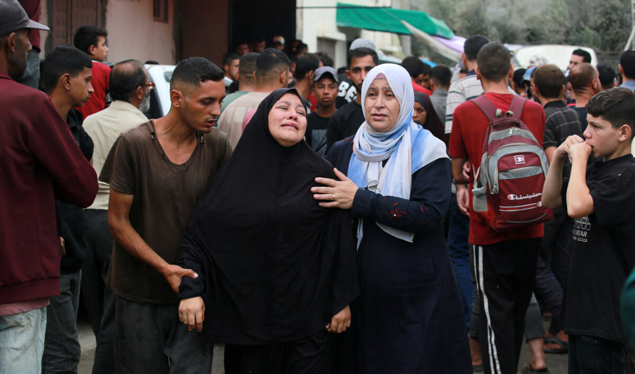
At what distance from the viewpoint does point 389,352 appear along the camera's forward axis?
10.1ft

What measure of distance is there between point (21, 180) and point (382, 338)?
1.74 metres

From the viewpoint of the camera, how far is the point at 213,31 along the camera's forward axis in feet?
41.0

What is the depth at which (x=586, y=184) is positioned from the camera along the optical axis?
3.21 meters

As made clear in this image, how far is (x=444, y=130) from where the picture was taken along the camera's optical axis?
5.94 m

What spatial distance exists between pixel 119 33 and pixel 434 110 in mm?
6280

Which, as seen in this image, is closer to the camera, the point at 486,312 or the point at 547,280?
the point at 486,312

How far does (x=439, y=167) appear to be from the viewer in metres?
3.12

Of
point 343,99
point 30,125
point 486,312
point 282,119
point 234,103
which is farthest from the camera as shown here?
point 343,99

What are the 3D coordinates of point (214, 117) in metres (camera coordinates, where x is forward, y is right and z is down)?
(3.06, -0.48, -0.33)

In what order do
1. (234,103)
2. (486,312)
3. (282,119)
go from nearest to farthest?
(282,119) < (486,312) < (234,103)

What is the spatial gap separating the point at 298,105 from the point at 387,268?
0.88 metres

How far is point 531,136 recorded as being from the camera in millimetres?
3895

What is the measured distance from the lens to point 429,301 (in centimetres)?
309

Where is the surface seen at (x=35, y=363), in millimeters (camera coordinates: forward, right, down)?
(2625, -1140, 711)

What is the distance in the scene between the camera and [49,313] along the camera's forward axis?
133 inches

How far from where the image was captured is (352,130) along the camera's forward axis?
198 inches

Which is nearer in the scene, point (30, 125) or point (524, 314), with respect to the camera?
point (30, 125)

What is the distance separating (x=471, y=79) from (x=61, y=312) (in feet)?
12.0

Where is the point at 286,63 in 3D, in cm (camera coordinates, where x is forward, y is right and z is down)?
(507, -25, -97)

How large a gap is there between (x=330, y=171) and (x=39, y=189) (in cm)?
128

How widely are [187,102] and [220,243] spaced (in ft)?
2.22

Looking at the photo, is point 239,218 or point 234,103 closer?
point 239,218
